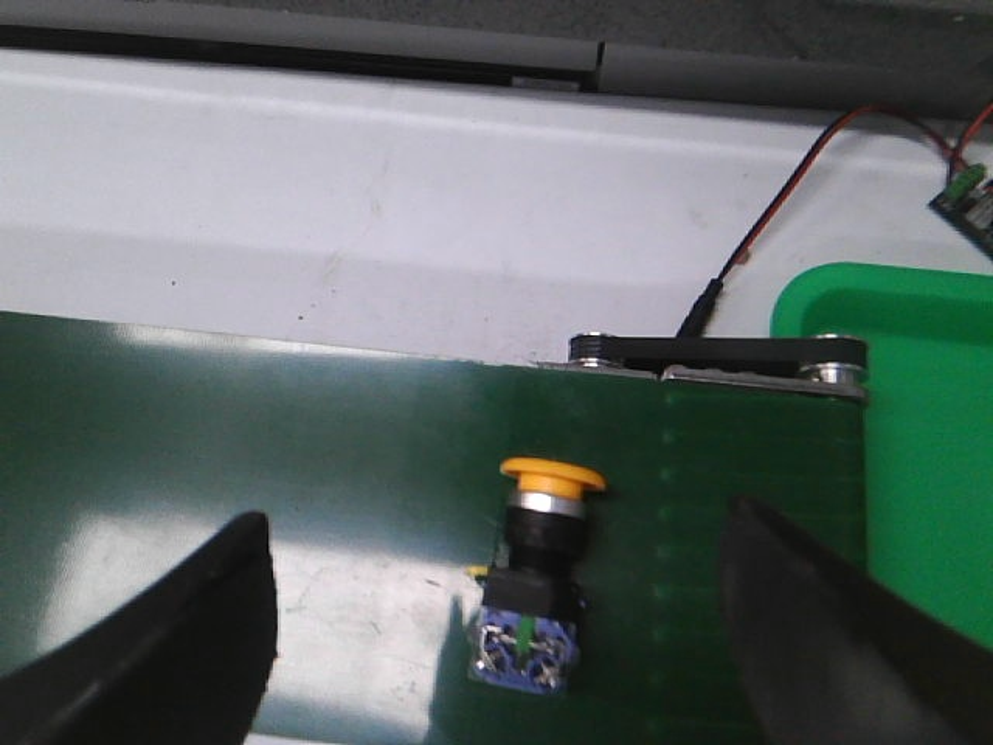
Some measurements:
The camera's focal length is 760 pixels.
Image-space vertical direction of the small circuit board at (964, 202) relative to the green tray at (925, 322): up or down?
up
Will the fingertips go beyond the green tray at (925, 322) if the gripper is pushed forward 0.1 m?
Nope
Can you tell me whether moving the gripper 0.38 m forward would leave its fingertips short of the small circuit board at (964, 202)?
Nope
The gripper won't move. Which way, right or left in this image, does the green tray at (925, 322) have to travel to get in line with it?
left
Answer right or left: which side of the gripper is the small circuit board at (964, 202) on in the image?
right
